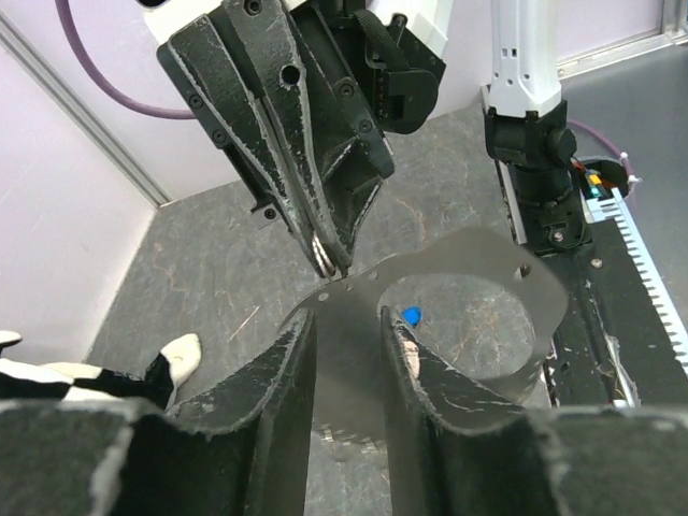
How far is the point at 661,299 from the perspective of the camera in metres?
0.46

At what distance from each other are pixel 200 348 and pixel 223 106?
1.816 feet

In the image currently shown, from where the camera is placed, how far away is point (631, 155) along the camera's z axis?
1.929 ft

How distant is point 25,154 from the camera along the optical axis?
794mm

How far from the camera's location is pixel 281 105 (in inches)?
7.14

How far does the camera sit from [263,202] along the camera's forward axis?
0.24 meters

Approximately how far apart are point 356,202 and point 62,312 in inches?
30.52

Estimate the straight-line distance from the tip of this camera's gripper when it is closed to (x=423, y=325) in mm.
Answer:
422

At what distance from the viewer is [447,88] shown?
0.82 m

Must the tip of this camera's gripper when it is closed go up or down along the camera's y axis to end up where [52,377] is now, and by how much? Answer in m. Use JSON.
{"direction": "down", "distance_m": 0.121}

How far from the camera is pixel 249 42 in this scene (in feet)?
0.61

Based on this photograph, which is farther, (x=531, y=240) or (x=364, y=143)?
(x=531, y=240)

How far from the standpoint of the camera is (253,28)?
7.29 inches

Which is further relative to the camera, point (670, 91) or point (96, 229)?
point (96, 229)

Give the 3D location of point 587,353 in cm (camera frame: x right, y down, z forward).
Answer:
(24.2, 9.4, 45.4)

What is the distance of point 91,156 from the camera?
3.026ft

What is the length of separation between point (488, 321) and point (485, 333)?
0.01 metres

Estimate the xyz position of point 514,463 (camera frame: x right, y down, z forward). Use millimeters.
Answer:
(14, 16, 37)

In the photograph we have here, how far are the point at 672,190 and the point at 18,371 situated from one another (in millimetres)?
787

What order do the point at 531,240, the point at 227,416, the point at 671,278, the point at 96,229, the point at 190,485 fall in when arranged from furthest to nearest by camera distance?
the point at 96,229 > the point at 531,240 > the point at 671,278 > the point at 227,416 > the point at 190,485

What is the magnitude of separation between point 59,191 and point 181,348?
0.41m

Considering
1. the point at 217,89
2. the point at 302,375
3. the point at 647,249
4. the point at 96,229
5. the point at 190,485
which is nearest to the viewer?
the point at 190,485

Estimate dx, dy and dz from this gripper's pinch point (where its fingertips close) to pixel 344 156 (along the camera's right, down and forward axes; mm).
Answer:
(-1, -64, 59)

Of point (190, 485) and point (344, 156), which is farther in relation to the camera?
point (344, 156)

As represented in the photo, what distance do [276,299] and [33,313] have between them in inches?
16.12

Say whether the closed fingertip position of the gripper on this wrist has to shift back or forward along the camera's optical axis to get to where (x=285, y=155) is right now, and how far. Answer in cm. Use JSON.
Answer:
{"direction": "forward", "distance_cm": 2.6}

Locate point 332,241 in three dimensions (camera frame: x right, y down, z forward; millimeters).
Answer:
(-4, -6, 158)
